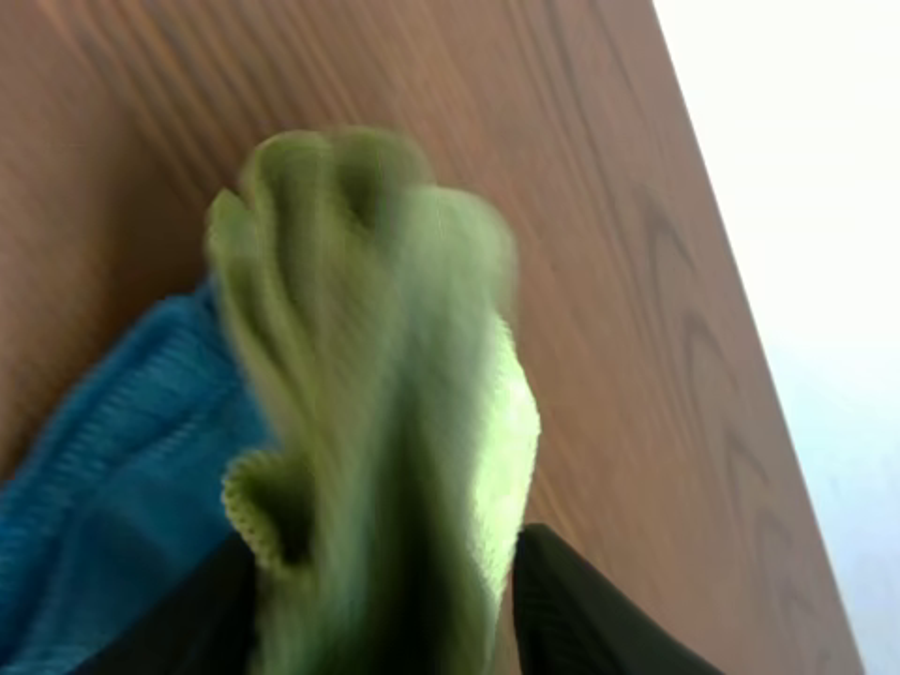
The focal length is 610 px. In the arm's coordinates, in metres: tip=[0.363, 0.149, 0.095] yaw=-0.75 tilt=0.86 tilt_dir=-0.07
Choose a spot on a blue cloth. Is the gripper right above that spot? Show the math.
Blue cloth: pixel (34, 580)
Going straight down, the gripper lands at: (182, 485)
Gap right in the image: about -0.028 m
Gap up in the image: about -0.022 m
Image right, in the arm's axes = (cos(yaw), sin(yaw)) = (cos(-0.75), sin(-0.75)) = (0.732, -0.682)
Image up, in the arm's axes = (-sin(yaw), cos(yaw)) = (0.682, 0.732)
Move = gap right * image right + gap up * image up = -0.028 * (0.732, -0.682) + (-0.022) * (0.682, 0.732) = (-0.036, 0.003) m
Target = tip + move = (0.363, 0.149) + (-0.036, 0.003) = (0.327, 0.152) m
Distance to move = sqrt((-0.036)^2 + 0.003^2) = 0.036 m
Lined up (within 0.02 m)? 0.036 >= 0.02, so no
